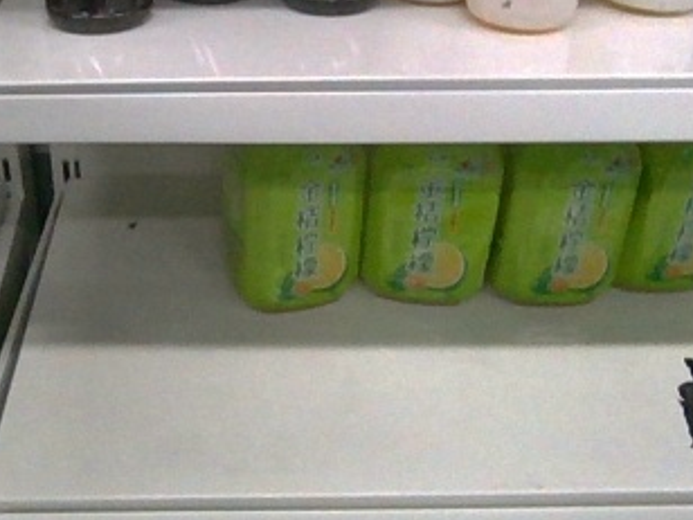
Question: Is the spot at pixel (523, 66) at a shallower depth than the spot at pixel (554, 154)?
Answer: yep

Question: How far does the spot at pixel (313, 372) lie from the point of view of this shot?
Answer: roughly 0.67 m

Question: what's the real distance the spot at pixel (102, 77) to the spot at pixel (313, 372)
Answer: roughly 0.29 m

